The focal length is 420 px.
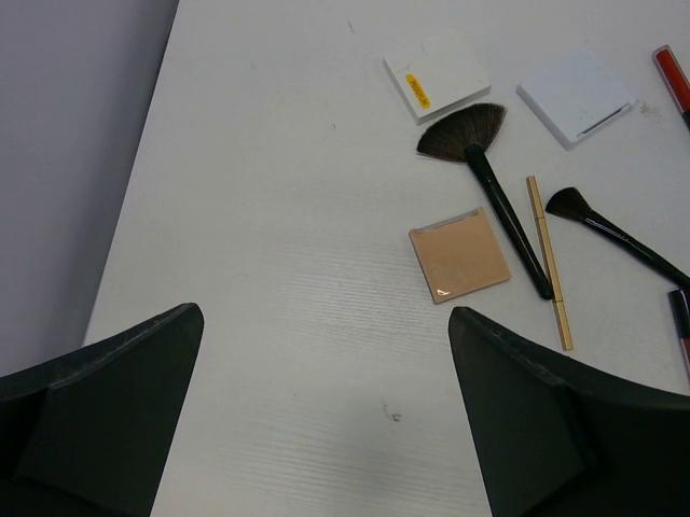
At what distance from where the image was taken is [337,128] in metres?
0.40

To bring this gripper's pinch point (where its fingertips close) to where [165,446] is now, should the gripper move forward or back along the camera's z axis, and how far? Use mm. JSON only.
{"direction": "back", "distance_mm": 28}

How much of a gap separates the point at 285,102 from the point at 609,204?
31.1 cm

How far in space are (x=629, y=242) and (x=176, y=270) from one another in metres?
0.39

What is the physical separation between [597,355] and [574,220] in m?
0.12

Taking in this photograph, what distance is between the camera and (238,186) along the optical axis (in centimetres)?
39.7

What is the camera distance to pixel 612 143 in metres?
0.37

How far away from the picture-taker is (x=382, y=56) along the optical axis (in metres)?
0.41

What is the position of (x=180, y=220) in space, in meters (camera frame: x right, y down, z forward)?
(-0.150, -0.043, 0.395)

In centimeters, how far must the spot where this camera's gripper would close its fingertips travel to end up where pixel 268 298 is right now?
22.8

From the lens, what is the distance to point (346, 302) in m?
0.36

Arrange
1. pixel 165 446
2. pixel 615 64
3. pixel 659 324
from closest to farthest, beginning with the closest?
1. pixel 165 446
2. pixel 659 324
3. pixel 615 64

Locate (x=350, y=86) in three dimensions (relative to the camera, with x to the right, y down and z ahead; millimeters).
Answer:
(11, -175, 410)

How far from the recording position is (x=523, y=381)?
90mm

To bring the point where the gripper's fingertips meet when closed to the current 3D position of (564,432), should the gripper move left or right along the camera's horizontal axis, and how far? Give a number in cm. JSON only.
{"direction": "right", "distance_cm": 4.5}

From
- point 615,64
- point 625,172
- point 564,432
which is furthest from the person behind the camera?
point 615,64

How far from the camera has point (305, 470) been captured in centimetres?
33.6

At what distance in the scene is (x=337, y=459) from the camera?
33.5cm

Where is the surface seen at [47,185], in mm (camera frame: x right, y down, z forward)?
(-251, -69, 357)

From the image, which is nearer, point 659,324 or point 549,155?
point 659,324

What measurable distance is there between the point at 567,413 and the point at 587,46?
44.4cm

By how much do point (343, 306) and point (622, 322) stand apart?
22.8cm

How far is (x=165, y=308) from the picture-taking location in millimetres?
377

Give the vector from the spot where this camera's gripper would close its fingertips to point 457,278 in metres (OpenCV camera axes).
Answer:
(0.103, -0.007, 0.201)

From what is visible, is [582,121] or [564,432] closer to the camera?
[564,432]

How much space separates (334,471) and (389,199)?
23.3cm

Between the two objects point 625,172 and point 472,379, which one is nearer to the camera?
point 472,379
